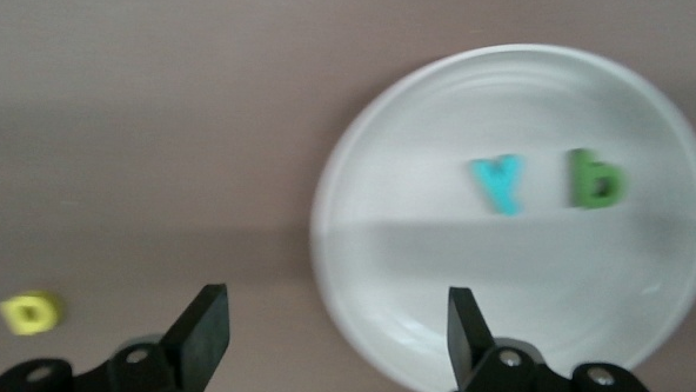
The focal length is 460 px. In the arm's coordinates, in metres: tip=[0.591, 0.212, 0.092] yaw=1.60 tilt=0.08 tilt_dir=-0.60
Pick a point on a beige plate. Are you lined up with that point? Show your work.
Beige plate: at (391, 326)
Going straight down, the gripper lands at: (356, 221)
Gap right in the image: about 0.019 m
Gap up in the image: about -0.064 m
Image right, in the arm's axes = (cos(yaw), sin(yaw)) = (cos(1.60), sin(1.60)) = (-0.029, 1.000)
Image up, in the arm's axes = (-sin(yaw), cos(yaw)) = (-1.000, -0.029)
Move = gap right * image right + gap up * image up = 0.019 * (-0.029, 1.000) + (-0.064) * (-1.000, -0.029) = (0.063, 0.021) m
Goal = tip + move = (0.591, 0.212) + (0.063, 0.021) = (0.654, 0.233) m
Distance to move = sqrt(0.063^2 + 0.021^2) = 0.066 m
Lined up (within 0.02 m)? 0.066 >= 0.02, so no
